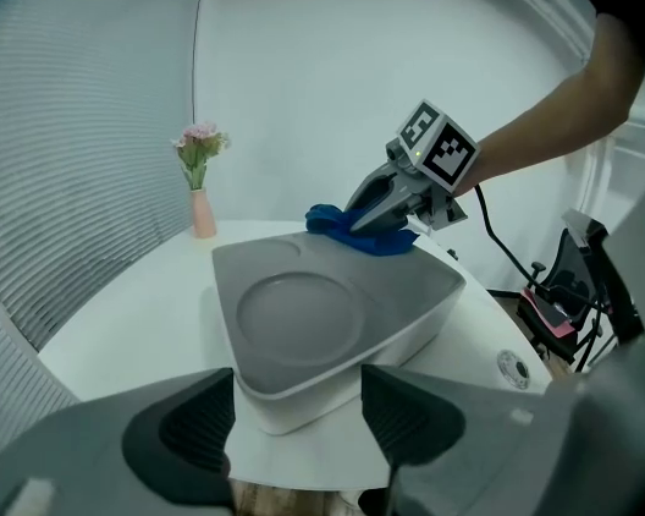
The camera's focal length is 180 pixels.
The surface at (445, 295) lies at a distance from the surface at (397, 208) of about 0.117 metres.
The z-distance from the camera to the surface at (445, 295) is 0.164 metres.
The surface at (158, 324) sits 0.186 metres from the camera.
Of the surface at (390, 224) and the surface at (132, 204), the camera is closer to the surface at (390, 224).
